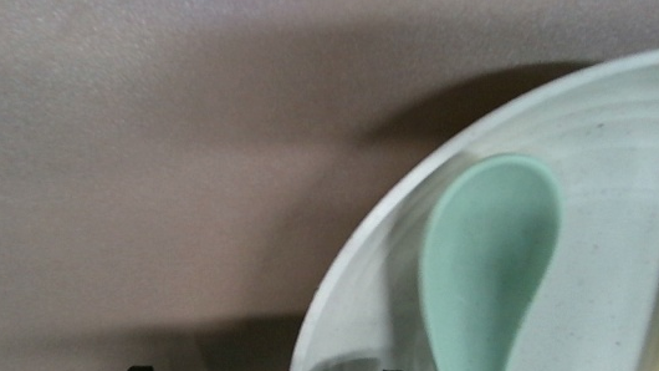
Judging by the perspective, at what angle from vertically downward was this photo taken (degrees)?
~15 degrees
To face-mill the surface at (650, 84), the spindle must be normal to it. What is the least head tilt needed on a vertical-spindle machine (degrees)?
~19 degrees
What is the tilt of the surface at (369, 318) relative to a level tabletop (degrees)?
~15 degrees
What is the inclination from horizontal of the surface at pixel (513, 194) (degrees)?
~6 degrees
